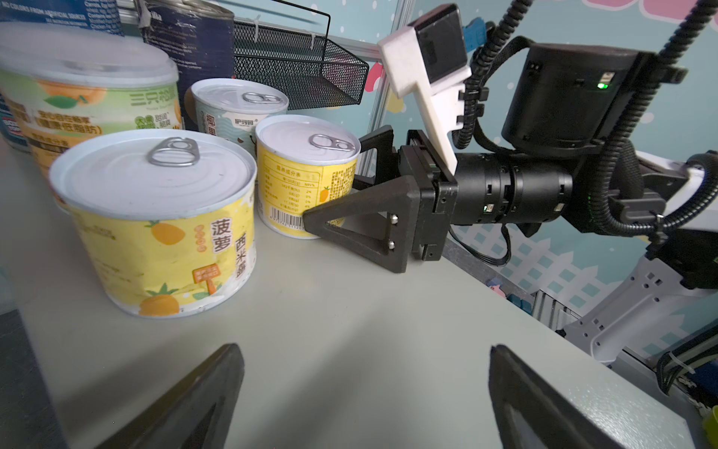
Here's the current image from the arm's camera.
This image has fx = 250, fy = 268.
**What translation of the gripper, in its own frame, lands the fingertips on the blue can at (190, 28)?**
The gripper should go 14 cm to the left, 12 cm up and 19 cm forward.

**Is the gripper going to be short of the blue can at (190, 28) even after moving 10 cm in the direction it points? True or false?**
True.

